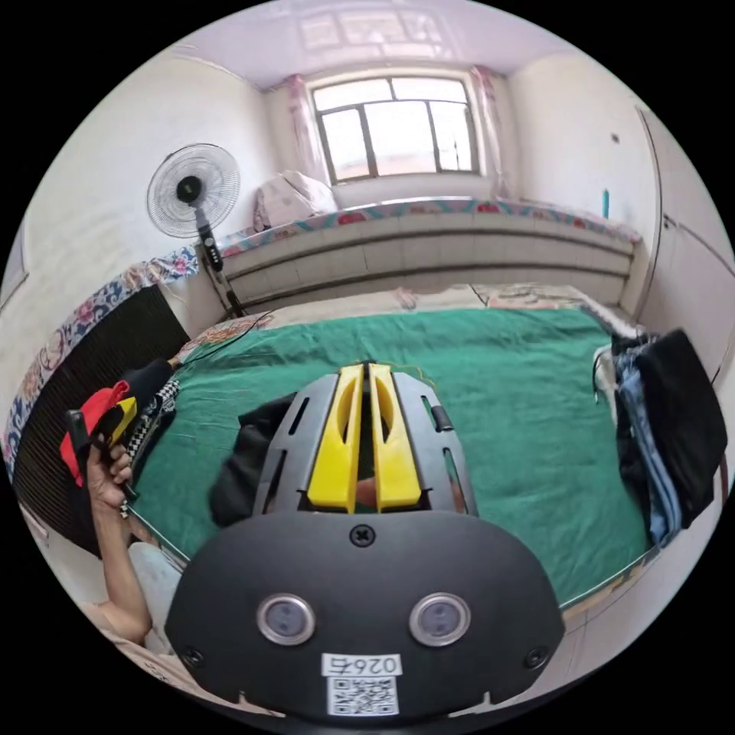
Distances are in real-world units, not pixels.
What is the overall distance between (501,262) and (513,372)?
1.45m

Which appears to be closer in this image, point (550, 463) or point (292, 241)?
point (550, 463)

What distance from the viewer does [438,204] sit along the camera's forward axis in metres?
1.19

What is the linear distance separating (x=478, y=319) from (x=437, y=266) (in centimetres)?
111.6

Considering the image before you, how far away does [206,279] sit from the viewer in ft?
5.30

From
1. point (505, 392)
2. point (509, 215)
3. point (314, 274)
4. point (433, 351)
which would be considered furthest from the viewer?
point (314, 274)

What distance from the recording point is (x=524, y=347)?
0.51m

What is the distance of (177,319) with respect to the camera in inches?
54.26

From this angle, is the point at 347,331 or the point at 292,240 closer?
the point at 347,331

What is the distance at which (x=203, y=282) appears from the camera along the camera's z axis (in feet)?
5.22

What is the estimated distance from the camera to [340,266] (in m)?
1.63

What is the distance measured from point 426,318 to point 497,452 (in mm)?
481

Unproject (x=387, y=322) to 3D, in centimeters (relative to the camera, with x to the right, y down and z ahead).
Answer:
(7.4, -17.4, 71.9)

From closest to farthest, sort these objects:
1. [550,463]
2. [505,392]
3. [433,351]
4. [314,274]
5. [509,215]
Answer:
1. [550,463]
2. [505,392]
3. [433,351]
4. [509,215]
5. [314,274]

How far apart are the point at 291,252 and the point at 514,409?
1.89m

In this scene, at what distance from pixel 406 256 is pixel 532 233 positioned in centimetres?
105.9

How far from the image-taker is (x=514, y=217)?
1119mm

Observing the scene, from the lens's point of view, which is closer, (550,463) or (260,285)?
(550,463)

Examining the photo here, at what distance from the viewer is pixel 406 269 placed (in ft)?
5.13

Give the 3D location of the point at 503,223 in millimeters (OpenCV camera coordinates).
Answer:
(1022, -1118, 1169)

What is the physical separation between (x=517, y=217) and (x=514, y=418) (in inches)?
66.12

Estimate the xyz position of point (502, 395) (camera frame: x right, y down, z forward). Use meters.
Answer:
(0.303, 0.048, 0.419)

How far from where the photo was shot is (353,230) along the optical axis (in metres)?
1.42
